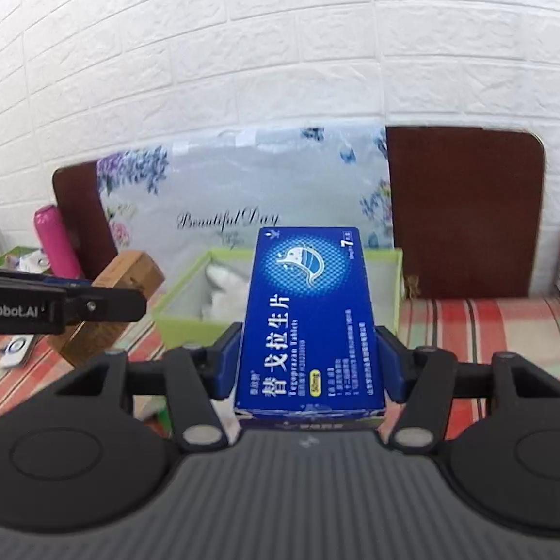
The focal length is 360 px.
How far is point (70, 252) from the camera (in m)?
0.609
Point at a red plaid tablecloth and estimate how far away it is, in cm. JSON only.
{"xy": [475, 327], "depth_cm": 41.6}
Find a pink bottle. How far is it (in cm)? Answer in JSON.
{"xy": [54, 240], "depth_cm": 57.3}
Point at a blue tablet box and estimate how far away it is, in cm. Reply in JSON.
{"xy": [311, 312], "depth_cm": 14.0}
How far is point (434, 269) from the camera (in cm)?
48.4
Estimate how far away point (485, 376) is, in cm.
8.3
